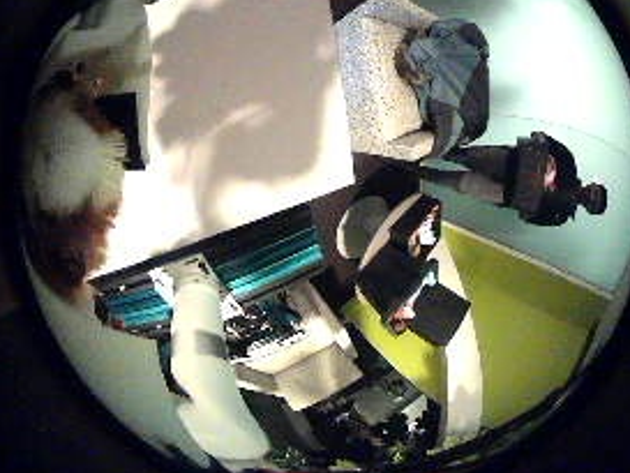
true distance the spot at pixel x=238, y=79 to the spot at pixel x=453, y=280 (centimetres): 193.3
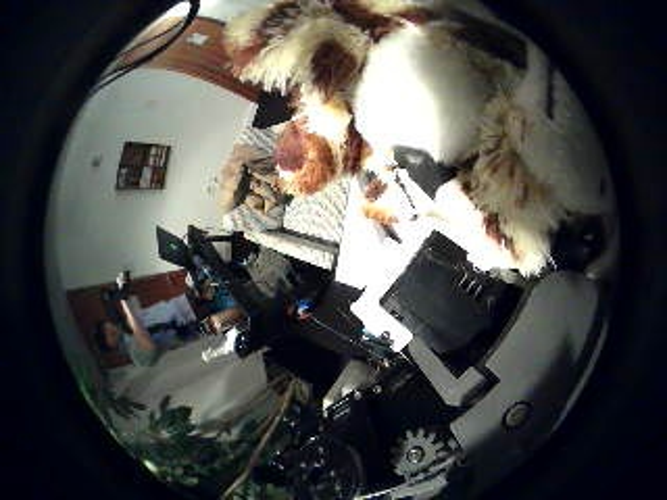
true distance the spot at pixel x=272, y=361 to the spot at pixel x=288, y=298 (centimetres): 81.8
